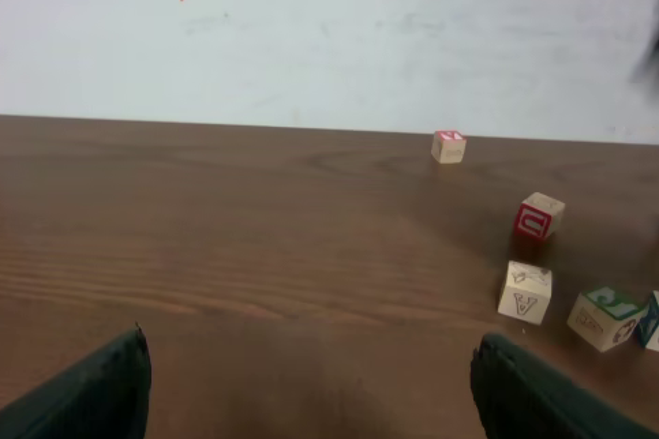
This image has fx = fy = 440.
The green-faced cube seen at (x=606, y=319) is offset from the pale cube seen at (x=525, y=292), in the camera's directions, by 0.045 metres to the right, 0.015 metres down and 0.018 metres back.
In image terms, the vertical direction the red-faced cube seen at (x=539, y=216) must move to reach the green-faced cube seen at (x=606, y=319) is down.
For the red-faced cube seen at (x=539, y=216) to be centred across the width of the image, it must move to the left.
